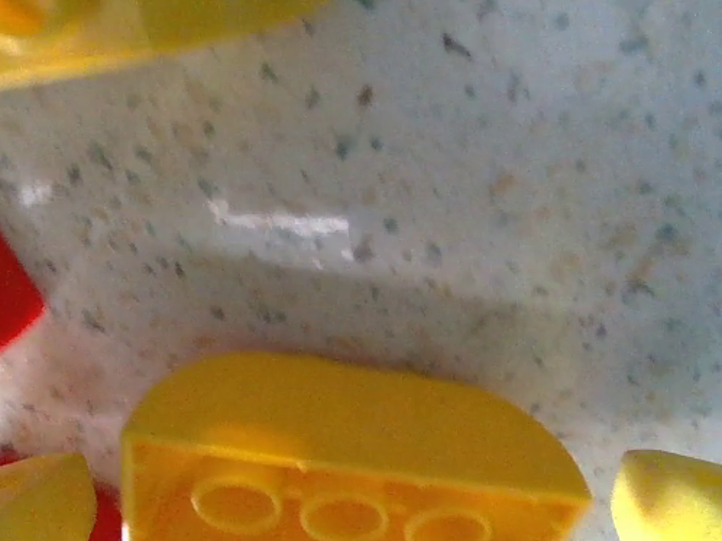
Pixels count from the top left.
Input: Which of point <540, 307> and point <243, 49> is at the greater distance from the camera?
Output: Point <540, 307>
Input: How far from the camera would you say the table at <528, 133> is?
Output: 73 millimetres
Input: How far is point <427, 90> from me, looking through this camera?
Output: 70 millimetres
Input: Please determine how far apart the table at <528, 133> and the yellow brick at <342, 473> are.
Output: 52 millimetres
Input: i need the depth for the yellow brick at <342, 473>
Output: 78 millimetres
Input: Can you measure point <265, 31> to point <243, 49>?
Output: 3 millimetres
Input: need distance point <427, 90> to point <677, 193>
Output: 38 millimetres
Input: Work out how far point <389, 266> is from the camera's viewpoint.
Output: 84 millimetres
